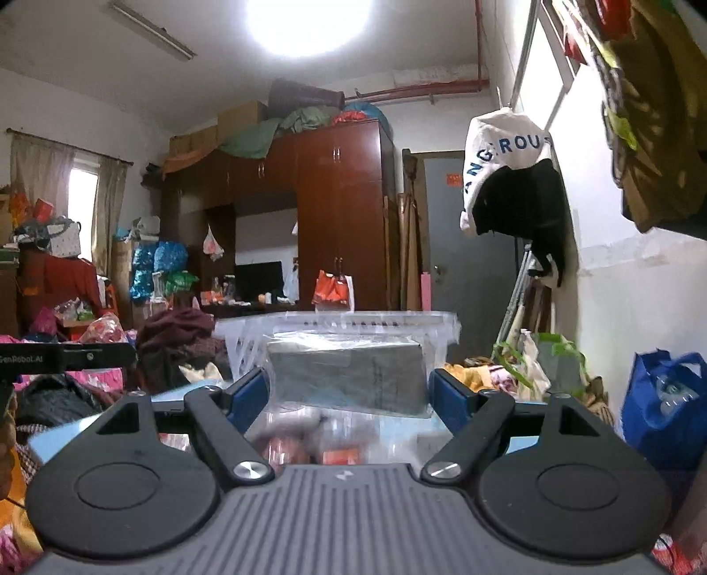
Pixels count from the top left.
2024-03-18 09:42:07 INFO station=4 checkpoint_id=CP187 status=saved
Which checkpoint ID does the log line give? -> CP187
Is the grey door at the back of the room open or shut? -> The grey door is shut.
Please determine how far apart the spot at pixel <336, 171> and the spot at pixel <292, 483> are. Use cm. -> 282
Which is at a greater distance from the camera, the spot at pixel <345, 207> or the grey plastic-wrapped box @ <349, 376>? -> spot at pixel <345, 207>
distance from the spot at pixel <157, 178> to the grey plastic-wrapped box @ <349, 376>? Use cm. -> 435
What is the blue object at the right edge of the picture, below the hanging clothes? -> A blue bag
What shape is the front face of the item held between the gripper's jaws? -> It is roughly rectangular.
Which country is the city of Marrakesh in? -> Morocco
